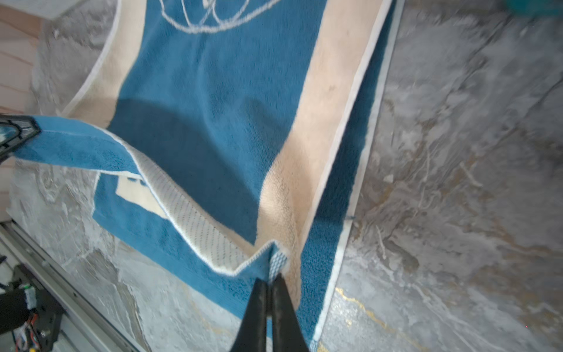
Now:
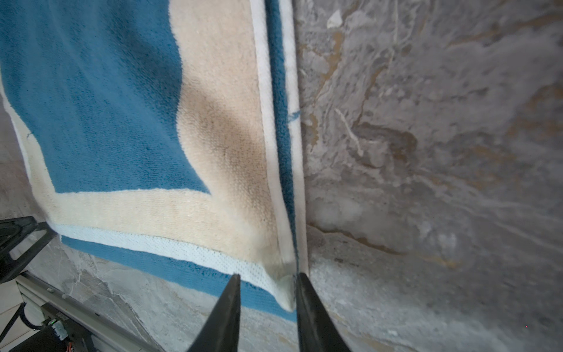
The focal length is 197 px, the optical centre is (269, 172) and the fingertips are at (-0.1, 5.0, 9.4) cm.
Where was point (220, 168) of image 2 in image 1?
[285, 223]
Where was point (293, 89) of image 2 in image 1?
[354, 203]
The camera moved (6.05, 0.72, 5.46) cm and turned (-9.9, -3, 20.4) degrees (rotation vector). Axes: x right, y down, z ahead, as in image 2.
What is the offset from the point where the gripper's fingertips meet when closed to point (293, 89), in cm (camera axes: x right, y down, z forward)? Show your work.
Same point in image 1: (354, 203)
Lens distortion: small
Without the rotation = (354, 203) rotated by (9.9, 3, -20.4) degrees = (366, 136)
Parallax in x = 366 - 293 = 73 px
Pixels from centre = 366 - 269 = 97 px
Depth = (focal length * move right - pixels from centre * move ahead) / parallax = (197 * 6.05 - 97 * 5.46) / 73 = (1191.85 - 529.62) / 73 = 662.23 / 73 = 9.1 cm
Right of the camera ~ 1.1 cm
Down from the camera ~ -3.6 cm
Offset = (right, down, depth) - fingertips = (1.1, -3.6, 9.1) - (-0.1, 5.0, 9.4) = (1.2, -8.6, -0.3) cm
Between the fingers? no
